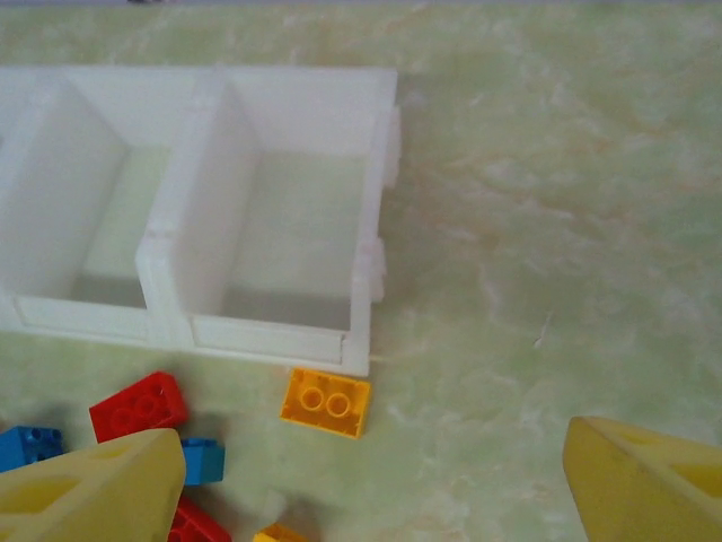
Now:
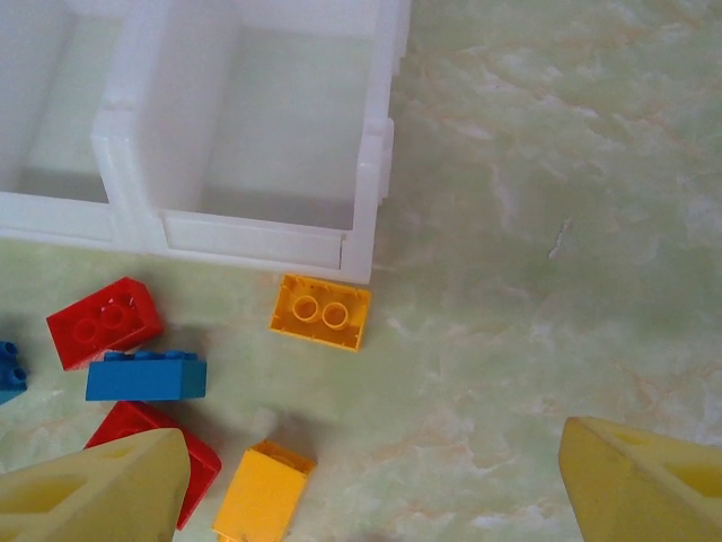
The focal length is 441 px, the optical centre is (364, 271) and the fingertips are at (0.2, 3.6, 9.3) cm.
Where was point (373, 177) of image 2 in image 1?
[365, 289]
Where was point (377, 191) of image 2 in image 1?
[369, 300]
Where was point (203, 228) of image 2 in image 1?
[224, 329]
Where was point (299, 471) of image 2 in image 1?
out of view
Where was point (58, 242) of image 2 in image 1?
[102, 339]
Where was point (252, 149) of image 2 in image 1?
[268, 255]
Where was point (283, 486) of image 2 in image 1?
out of view
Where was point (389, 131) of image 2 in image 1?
[378, 248]
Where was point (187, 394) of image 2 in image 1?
[206, 479]
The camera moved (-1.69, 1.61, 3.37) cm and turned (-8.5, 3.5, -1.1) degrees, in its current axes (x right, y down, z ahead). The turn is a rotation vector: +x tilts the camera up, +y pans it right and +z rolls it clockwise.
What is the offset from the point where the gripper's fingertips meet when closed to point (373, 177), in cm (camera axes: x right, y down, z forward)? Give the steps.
Match in image 1: (365, 289)
Lens distortion: small
Without the rotation = (365, 289) rotated by (8.5, -3.5, 1.1) degrees = (338, 223)
Shift in y = 223 - 177 = 46 px
Pixels from centre = 223 - 271 = -48 px
Depth = (focal length · move down - pixels from centre · move ahead) / shift = (441 · 1.61 - (-48) · 3.37) / 46 = (710.01 - (-161.76)) / 46 = 871.77 / 46 = 19.0 cm
Right of the camera = (x - centre x) · depth / focal length = (373 - 364) · 19.0 / 441 = 0.4 cm
Down from the camera = (y - centre y) · depth / focal length = (177 - 271) · 19.0 / 441 = -4.0 cm
Offset = (right, down, depth) - fingertips = (0.4, -4.0, 19.0) - (0.2, 3.6, 9.3) = (0.2, -7.6, 9.7) cm
Would closing now pinch that exact spot? no
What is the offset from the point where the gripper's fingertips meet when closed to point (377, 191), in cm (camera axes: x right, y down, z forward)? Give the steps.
Match in image 1: (369, 300)
Lens distortion: small
Without the rotation = (369, 300) rotated by (8.5, -3.5, 1.1) degrees = (342, 234)
Shift in y = 234 - 191 = 43 px
Pixels from centre = 234 - 271 = -37 px
Depth = (focal length · move down - pixels from centre · move ahead) / shift = (441 · 1.61 - (-37) · 3.37) / 43 = (710.01 - (-124.69)) / 43 = 834.7 / 43 = 19.4 cm
Right of the camera = (x - centre x) · depth / focal length = (377 - 364) · 19.4 / 441 = 0.6 cm
Down from the camera = (y - centre y) · depth / focal length = (191 - 271) · 19.4 / 441 = -3.5 cm
Offset = (right, down, depth) - fingertips = (0.6, -3.5, 19.4) - (0.2, 3.6, 9.3) = (0.4, -7.1, 10.1) cm
Would closing now pinch that exact spot? no
